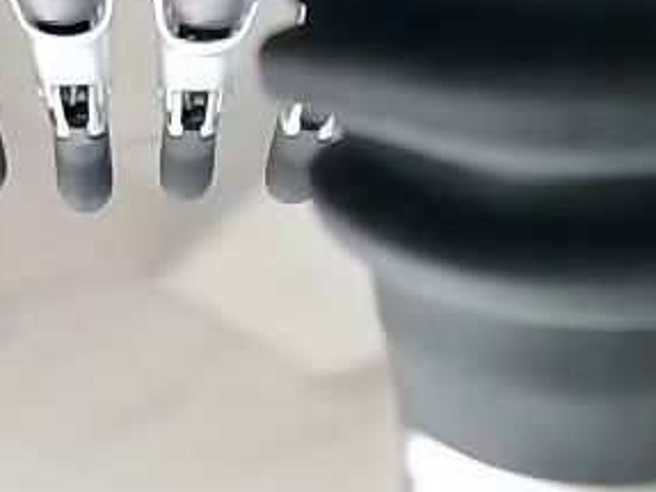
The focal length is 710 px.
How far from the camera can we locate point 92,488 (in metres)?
1.154

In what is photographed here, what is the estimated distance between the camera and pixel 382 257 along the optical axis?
12.2 centimetres

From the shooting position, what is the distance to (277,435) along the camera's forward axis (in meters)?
1.417

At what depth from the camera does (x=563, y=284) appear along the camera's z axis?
0.332 ft

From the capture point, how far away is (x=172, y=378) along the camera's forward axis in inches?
52.73

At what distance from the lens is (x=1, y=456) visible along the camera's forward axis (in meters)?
1.087

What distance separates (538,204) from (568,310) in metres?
0.019

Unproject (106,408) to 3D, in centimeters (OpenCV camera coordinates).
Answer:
(-39.9, 29.3, 123.1)

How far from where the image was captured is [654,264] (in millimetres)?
98

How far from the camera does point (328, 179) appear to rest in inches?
4.99

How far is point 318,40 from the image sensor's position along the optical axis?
2.88 inches

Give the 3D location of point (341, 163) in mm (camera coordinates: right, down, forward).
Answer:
(2, -13, 124)

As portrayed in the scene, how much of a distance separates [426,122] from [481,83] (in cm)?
1.1

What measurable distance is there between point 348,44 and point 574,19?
19 millimetres

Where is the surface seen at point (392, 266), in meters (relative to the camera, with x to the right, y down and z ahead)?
(0.010, 0.004, 0.124)
